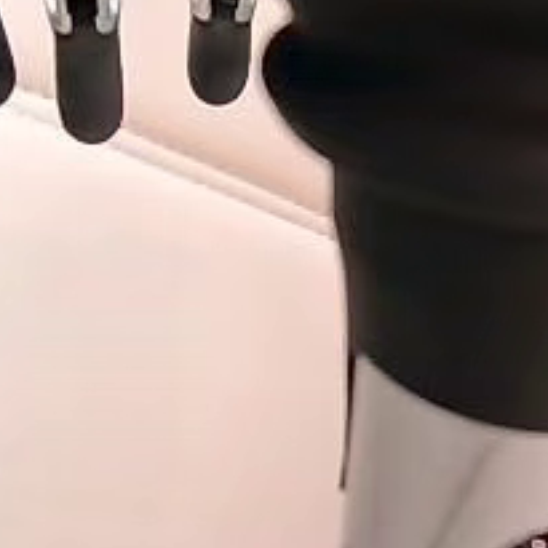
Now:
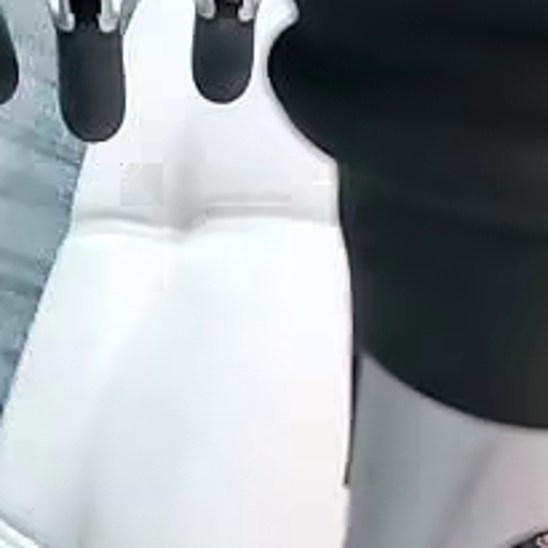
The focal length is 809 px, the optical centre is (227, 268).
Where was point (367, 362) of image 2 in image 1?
on the gripper
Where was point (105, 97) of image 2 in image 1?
on the gripper
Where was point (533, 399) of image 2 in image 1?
on the gripper
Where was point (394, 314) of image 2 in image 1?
on the gripper
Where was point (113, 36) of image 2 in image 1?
on the gripper
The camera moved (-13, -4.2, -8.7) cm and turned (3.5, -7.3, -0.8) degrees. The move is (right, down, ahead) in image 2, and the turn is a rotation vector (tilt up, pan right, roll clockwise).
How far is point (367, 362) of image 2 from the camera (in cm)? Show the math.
Match in image 1: it moves with the camera, so can't triangulate
Depth by eye: about 7.1 cm
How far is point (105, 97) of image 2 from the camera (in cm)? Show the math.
Match in image 1: it moves with the camera, so can't triangulate
Depth by eye: about 19.2 cm
